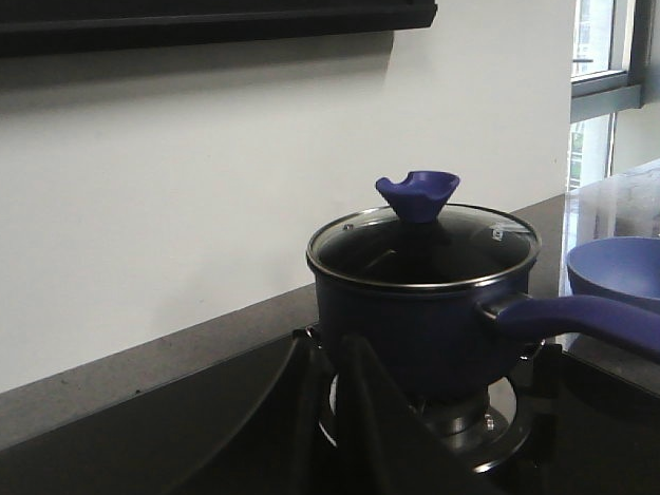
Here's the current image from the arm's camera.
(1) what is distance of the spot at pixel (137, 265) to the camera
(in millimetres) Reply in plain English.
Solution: The spot at pixel (137, 265) has a depth from the camera of 538 mm.
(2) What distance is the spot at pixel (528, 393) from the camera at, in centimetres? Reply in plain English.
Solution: Along the camera's viewing axis, the spot at pixel (528, 393) is 42.1 cm out.
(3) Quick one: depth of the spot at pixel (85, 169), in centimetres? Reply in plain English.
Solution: The range from the camera to the spot at pixel (85, 169) is 48.3 cm.
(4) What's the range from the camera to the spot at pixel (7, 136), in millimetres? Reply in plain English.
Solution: The spot at pixel (7, 136) lies at roughly 441 mm from the camera.
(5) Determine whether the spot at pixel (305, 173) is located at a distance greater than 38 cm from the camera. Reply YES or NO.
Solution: YES
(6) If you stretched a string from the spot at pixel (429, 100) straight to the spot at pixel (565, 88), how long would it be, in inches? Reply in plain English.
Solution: Measured point to point, the spot at pixel (429, 100) and the spot at pixel (565, 88) are 12.1 in apart.
